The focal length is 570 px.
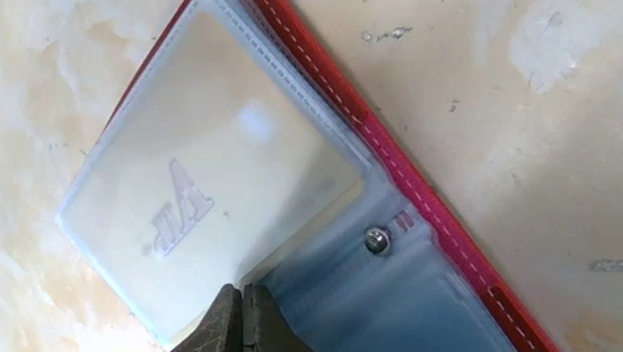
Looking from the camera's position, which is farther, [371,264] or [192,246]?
[192,246]

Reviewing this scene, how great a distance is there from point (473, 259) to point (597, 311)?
0.023 metres

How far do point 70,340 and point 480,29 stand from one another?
185 millimetres

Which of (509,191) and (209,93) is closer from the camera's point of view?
(509,191)

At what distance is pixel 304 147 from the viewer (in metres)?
0.128

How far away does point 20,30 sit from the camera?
20.5 centimetres

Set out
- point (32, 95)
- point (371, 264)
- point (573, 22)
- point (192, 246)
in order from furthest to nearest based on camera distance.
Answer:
point (32, 95), point (192, 246), point (371, 264), point (573, 22)

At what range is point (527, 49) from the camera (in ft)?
0.356

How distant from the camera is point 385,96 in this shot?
0.126 meters

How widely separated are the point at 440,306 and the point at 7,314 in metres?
0.207

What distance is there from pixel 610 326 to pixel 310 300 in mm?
62

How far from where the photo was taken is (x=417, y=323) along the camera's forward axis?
120mm

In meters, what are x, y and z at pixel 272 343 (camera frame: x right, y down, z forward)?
(-0.007, 0.029, 0.098)

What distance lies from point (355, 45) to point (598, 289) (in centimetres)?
6.9

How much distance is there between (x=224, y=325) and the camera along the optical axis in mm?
107

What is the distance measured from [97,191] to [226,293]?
60 mm

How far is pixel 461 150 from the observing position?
0.117 metres

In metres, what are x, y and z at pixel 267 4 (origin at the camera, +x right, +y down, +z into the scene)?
(-0.011, -0.040, 0.137)

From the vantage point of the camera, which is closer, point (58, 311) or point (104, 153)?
point (104, 153)

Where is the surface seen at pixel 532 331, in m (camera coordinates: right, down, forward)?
(0.042, 0.030, 0.111)

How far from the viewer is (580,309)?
108 mm

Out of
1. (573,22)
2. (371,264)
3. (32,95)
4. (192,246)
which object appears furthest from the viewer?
(32,95)

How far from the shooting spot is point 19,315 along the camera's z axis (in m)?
0.233
